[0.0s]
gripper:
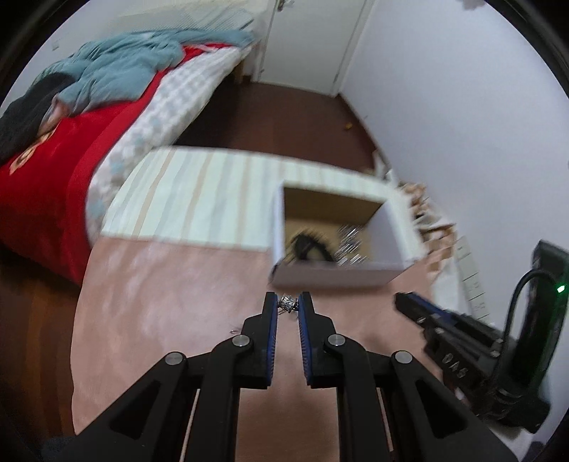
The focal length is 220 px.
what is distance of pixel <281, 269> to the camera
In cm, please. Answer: 23.5
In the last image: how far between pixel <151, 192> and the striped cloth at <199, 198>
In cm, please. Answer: 9.1
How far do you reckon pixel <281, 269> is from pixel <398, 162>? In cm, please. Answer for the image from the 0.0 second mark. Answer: 125.9
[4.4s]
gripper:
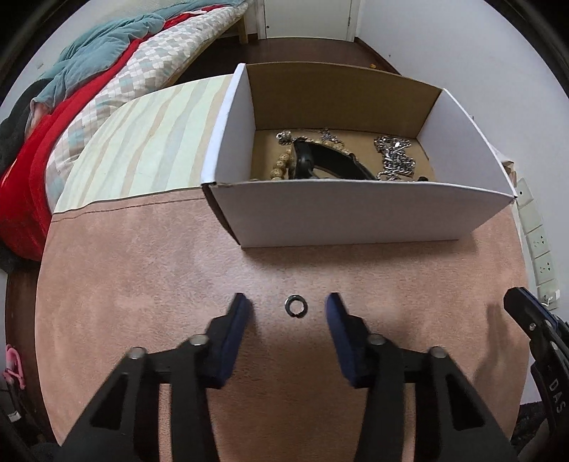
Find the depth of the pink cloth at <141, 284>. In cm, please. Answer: 13.1
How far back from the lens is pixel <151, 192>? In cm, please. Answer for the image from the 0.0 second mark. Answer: 31.1
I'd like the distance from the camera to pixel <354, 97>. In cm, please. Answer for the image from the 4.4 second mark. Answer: 14.8
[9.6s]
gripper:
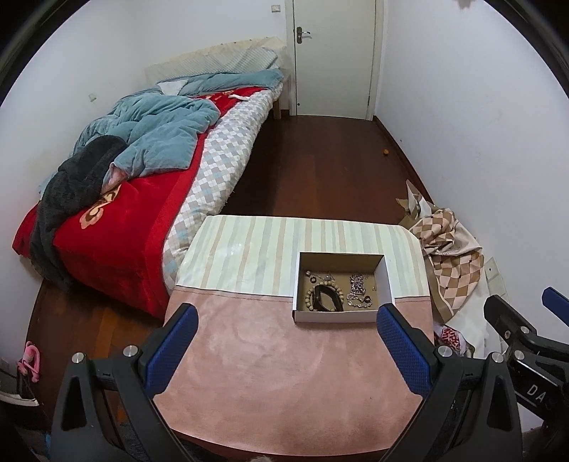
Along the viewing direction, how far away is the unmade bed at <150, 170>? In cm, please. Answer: 64.5
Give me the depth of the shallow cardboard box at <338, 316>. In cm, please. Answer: 35.8
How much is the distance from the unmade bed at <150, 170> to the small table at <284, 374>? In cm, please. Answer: 75.7
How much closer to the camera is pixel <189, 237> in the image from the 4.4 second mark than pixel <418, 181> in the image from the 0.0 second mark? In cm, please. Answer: 84.7
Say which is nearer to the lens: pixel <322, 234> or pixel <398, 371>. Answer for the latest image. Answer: pixel <398, 371>
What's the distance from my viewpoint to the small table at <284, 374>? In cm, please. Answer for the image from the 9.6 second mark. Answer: 33.9
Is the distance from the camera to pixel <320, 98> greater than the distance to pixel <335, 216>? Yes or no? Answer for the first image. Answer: Yes
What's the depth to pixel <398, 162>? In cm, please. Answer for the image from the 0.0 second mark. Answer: 115.4
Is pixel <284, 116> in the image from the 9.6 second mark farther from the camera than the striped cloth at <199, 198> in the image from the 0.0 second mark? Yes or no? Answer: Yes
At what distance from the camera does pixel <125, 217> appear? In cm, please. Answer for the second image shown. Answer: 15.2
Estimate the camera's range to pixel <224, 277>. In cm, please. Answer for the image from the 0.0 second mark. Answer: 27.1
